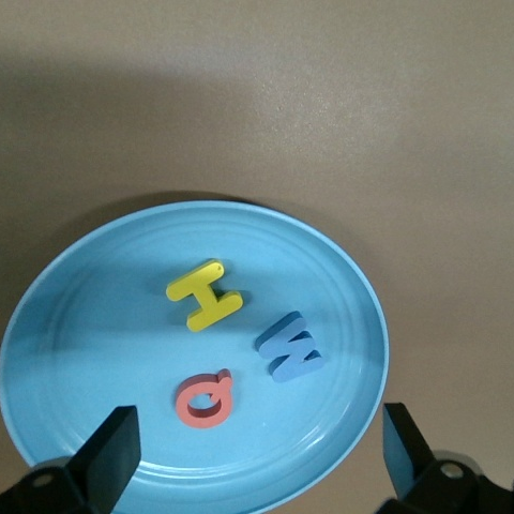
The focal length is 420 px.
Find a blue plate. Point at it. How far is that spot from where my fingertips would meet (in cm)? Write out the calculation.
Where the fingertips would meet: pixel (262, 409), depth ≈ 16.4 cm
Blue plate: pixel (97, 342), depth ≈ 21.8 cm
Ahead = object depth - fingertip depth = 21.8 - 16.4 = 5.4 cm
Right of the fingertips ≈ -9.0 cm
Down from the fingertips ≈ -1.6 cm
Total distance = √(ahead² + right² + down²) = √(5.4² + (-9.0)² + (-1.6)²) = 10.6 cm
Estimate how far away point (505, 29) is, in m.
0.214
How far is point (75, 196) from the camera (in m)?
0.196
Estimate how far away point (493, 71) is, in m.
0.220
